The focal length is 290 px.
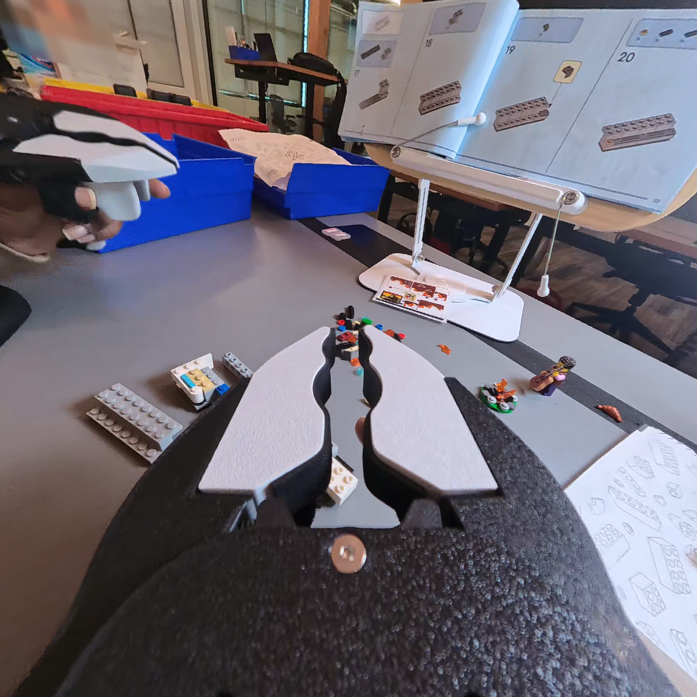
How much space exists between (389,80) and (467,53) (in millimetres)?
93

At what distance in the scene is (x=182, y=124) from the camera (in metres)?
0.633

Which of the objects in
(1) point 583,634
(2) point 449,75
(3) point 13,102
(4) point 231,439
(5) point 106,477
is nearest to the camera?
(1) point 583,634

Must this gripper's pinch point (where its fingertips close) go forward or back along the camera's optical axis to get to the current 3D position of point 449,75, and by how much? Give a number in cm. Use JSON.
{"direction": "forward", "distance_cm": 15.3}

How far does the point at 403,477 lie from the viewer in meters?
0.066

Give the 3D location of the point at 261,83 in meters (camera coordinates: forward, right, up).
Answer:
(3.177, -0.945, 2.877)

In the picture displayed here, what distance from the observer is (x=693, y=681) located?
0.133 m

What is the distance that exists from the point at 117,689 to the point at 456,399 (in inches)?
3.31

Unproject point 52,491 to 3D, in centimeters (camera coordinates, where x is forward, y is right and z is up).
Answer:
(16.5, -16.7, -8.1)

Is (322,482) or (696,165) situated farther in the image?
(696,165)

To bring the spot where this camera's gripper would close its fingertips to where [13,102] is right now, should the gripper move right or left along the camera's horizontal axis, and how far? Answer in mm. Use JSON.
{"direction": "left", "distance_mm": 245}

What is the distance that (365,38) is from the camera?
349 mm

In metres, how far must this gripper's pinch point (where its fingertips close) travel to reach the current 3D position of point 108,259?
0.389

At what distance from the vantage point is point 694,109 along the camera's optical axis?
8.67 inches

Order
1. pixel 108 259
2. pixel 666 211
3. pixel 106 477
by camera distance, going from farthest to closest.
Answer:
pixel 108 259 → pixel 666 211 → pixel 106 477

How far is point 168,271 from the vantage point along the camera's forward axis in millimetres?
366

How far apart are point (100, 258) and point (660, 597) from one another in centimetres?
58.3

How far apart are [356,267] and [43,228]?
0.345 m

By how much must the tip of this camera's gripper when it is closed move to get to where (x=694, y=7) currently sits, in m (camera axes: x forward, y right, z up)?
(0.070, 0.254, 0.242)

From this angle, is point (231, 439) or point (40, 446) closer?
point (231, 439)

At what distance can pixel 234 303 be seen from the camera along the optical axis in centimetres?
33.5

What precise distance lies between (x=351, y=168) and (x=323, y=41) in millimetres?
4419

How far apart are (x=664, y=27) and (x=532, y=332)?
0.276 m

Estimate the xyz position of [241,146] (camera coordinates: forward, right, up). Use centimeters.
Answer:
(61.8, -22.5, 42.8)

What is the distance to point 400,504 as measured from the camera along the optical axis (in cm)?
7.1

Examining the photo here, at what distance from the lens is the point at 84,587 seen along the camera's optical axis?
0.049 metres

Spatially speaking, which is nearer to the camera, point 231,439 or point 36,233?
point 231,439
